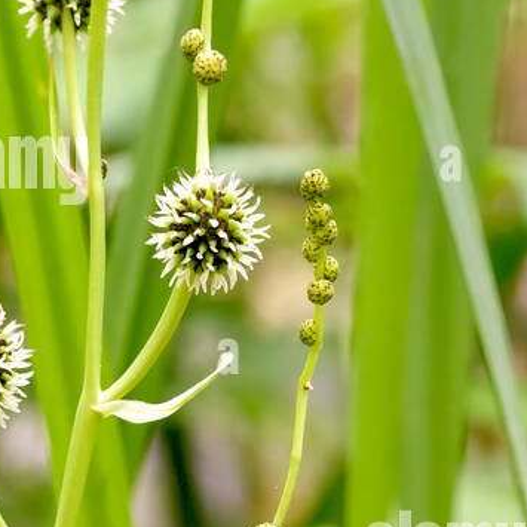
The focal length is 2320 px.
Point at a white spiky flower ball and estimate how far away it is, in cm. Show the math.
Position in the image: (207, 230)
Edges: (207, 171), (210, 293)
Size in the image = √((210 − 207)² + (293 − 171)²) = 122 px
True size ≈ 1.9 cm
Depth = focal length × true size ÷ size in the image = 2320 × 1.9 ÷ 122 = 36.1 cm
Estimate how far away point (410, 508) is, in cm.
49.7
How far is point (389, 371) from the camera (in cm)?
48.9
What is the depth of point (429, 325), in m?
0.504
